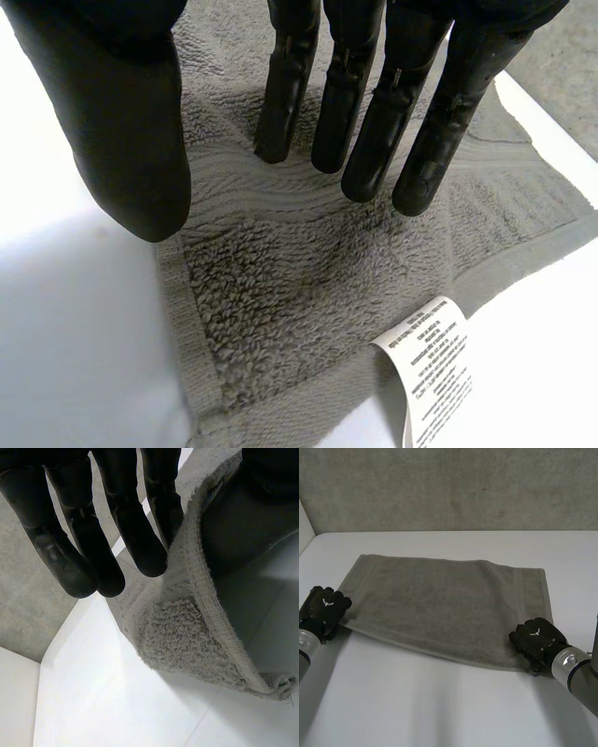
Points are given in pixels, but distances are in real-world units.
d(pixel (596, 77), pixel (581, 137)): 8.4 cm.
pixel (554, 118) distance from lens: 56.8 cm.
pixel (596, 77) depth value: 52.4 cm.
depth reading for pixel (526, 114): 53.3 cm.
